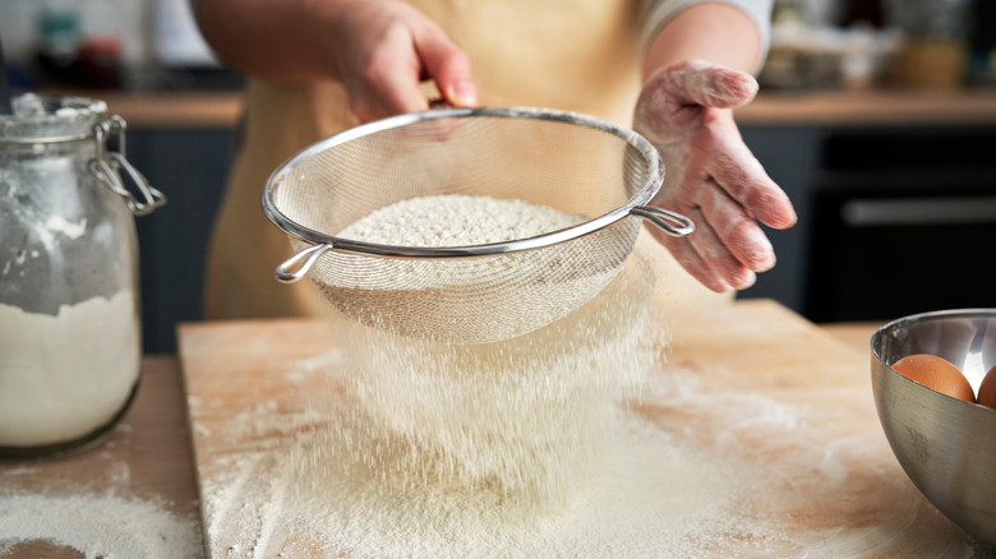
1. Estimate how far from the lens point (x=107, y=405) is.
0.862 m
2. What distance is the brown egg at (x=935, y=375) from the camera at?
0.767 m
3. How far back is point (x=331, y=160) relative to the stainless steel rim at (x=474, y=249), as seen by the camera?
0.174 m
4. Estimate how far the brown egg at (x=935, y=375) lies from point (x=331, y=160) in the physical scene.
0.400 m
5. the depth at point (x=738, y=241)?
0.787 m
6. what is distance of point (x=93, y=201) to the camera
0.838 m
